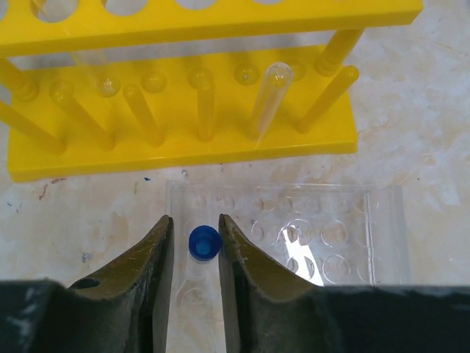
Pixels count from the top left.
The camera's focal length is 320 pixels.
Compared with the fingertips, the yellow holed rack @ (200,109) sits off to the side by 0.001 metres right.
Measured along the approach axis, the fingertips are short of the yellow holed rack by 0.056 metres.
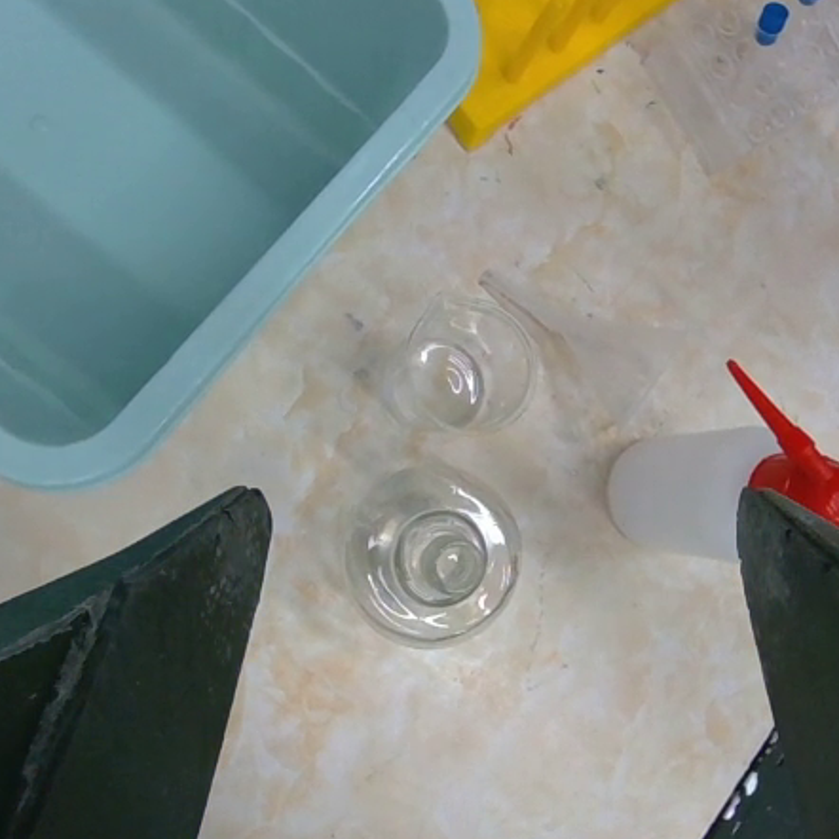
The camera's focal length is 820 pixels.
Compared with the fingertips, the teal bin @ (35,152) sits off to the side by 0.209 metres left.
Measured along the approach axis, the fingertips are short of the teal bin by 0.240 metres.
